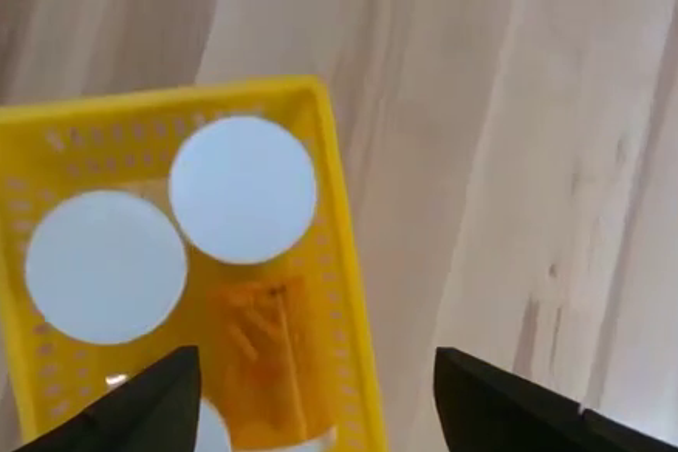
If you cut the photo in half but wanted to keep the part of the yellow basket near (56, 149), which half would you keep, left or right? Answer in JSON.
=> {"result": "left"}
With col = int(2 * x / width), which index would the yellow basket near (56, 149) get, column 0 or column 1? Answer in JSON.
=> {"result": "column 0"}
